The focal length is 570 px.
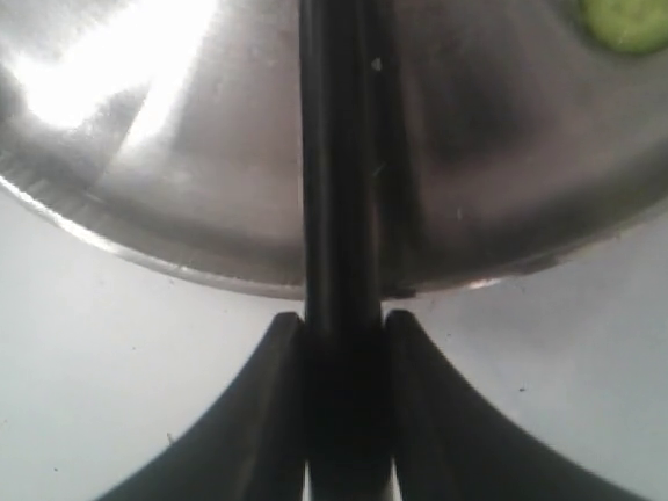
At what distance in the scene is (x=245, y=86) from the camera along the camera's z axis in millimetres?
142

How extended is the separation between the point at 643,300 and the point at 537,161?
0.147ft

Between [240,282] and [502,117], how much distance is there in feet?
0.258

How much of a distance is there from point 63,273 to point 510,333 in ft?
0.438

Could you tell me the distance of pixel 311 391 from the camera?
0.299 feet

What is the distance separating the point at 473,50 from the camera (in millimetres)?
130

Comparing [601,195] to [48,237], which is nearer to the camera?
[601,195]

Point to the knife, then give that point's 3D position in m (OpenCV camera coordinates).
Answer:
(336,195), at (0.001, -0.010, 0.105)

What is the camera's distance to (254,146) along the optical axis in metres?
0.147

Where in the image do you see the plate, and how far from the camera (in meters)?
(138,184), 0.156 meters

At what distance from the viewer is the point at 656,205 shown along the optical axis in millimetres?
128

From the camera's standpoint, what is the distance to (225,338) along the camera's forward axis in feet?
0.566

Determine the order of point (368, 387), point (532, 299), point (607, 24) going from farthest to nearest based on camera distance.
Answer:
point (532, 299)
point (607, 24)
point (368, 387)

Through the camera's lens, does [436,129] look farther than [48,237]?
No

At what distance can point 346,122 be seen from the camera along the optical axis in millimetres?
106

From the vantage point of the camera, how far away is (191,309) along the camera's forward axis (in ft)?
0.565

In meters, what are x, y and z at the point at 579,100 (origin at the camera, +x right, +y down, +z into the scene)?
(0.056, -0.034, 0.129)

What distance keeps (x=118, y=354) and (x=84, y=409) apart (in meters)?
0.025

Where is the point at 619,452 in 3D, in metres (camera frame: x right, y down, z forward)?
(0.075, 0.053, 0.156)
